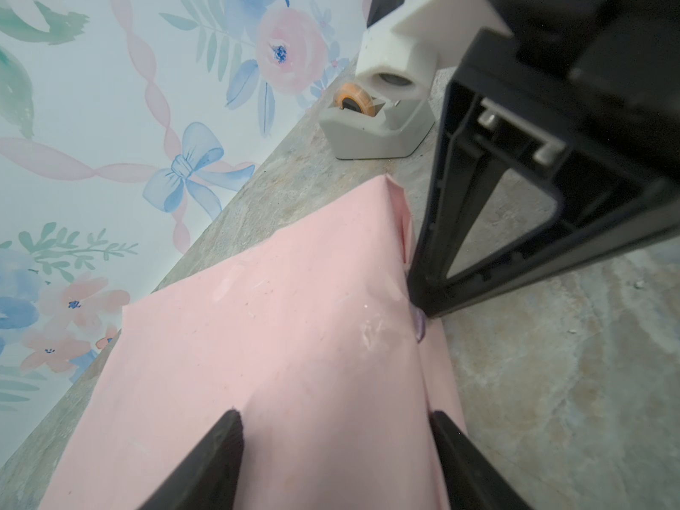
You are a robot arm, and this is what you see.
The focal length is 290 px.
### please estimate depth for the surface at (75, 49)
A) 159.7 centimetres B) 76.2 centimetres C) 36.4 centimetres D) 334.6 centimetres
C

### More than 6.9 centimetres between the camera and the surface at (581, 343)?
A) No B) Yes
B

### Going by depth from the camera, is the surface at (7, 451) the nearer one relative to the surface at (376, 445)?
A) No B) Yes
A

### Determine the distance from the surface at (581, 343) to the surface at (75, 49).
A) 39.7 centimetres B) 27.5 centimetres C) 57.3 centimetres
C

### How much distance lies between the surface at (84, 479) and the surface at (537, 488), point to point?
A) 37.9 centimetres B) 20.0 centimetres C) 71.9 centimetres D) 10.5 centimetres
B

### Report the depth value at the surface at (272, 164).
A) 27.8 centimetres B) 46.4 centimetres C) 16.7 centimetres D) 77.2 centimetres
B

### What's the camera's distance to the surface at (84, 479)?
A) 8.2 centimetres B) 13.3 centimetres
B

